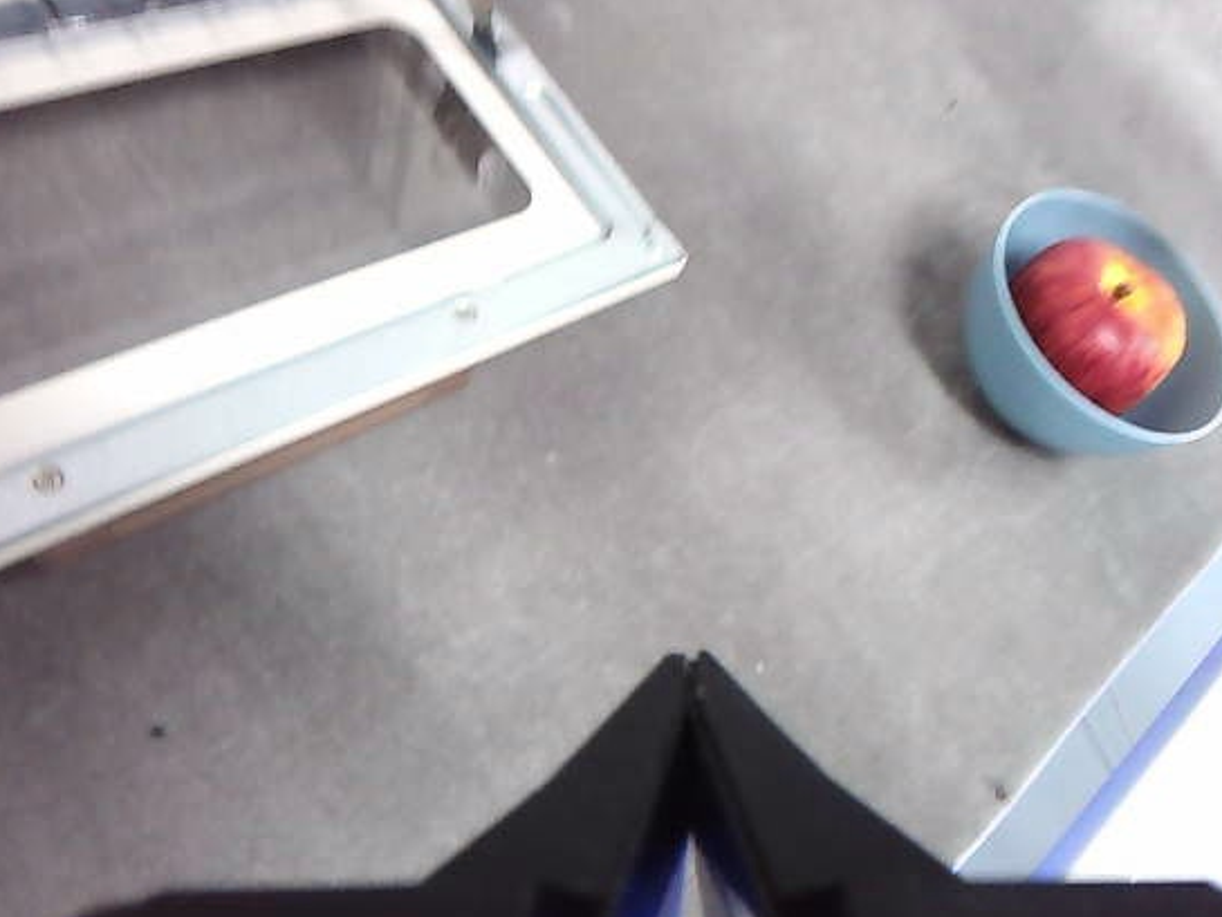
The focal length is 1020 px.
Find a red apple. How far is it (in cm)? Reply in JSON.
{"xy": [1097, 317], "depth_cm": 41.5}
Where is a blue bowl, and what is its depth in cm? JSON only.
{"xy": [1007, 357], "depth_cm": 41.3}
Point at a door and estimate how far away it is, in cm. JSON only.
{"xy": [247, 276], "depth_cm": 34.6}
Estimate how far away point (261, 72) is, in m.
0.383
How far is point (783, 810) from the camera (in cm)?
8.9
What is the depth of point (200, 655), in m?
0.289
